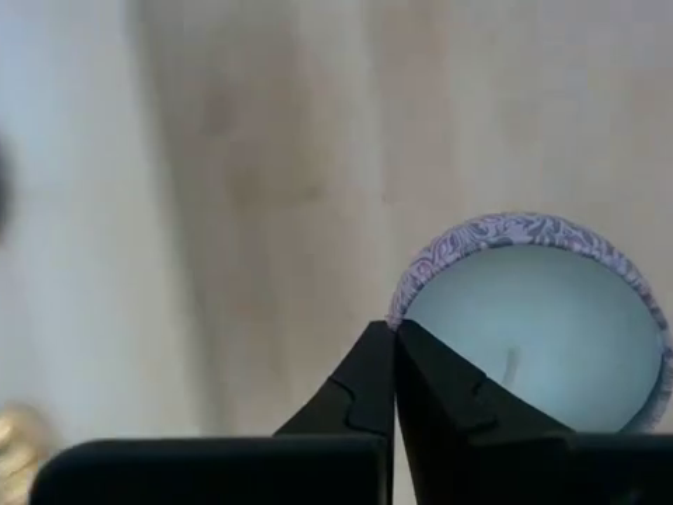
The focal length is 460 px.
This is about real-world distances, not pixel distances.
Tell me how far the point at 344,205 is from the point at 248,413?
0.173 m

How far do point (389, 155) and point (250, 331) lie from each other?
6.43 inches

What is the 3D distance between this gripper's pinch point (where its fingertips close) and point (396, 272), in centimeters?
19.0

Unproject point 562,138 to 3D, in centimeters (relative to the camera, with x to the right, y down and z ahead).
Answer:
(13.0, -6.6, 25.8)

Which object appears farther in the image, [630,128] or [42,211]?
[630,128]

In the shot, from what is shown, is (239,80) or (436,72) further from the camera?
(239,80)

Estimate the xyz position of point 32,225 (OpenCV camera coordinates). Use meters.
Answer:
(-0.139, -0.013, 0.209)

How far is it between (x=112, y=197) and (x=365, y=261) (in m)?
0.163

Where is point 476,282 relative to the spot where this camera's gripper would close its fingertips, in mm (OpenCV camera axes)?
(23, -13, 5)

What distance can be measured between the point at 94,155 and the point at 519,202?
0.224 metres

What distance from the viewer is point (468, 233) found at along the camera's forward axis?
106 mm

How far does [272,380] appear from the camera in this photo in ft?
1.099

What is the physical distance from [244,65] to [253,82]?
0.015m

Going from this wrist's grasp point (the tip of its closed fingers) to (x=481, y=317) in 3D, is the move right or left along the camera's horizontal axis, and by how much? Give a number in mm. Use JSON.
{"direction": "right", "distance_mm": 26}

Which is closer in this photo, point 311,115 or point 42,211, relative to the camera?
point 42,211

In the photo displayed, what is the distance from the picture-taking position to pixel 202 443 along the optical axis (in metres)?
0.036

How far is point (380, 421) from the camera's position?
0.061m

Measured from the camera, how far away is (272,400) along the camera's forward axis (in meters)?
0.336

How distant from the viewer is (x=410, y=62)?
0.947ft

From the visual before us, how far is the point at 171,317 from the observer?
0.599ft

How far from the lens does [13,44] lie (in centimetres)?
20.9

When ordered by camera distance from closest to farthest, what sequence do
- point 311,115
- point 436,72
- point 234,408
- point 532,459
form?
point 532,459
point 436,72
point 311,115
point 234,408

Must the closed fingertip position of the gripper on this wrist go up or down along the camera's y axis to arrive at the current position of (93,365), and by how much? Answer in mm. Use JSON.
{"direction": "down", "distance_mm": 29}

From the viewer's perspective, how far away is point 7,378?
220 millimetres

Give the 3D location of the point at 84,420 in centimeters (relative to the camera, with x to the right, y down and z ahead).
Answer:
(-11.2, 7.5, 20.2)

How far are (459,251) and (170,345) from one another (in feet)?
0.421

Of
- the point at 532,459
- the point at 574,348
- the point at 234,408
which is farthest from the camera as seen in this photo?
the point at 234,408
